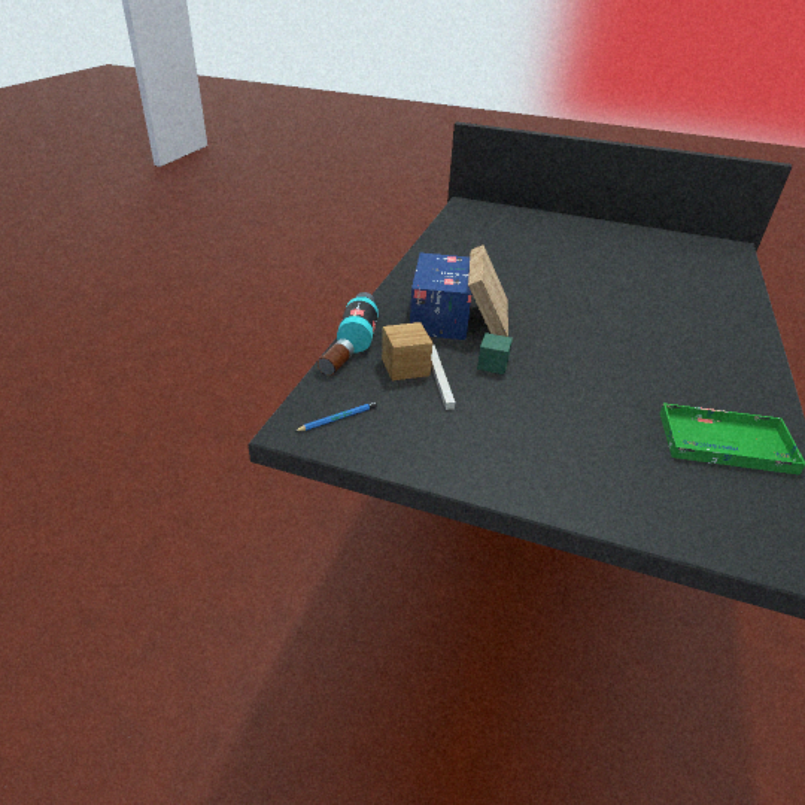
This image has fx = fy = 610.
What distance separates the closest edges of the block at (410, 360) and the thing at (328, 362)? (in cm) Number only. 3.6
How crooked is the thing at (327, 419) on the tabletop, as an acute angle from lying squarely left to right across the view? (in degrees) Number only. 31
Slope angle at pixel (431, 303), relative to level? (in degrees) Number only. 90
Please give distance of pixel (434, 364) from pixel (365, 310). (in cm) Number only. 12.0
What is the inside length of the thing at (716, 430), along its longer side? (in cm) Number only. 12.9
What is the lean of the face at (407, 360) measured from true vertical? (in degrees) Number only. 0
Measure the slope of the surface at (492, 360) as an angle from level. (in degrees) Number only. 90
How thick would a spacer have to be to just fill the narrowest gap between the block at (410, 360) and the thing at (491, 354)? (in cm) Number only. 6.4
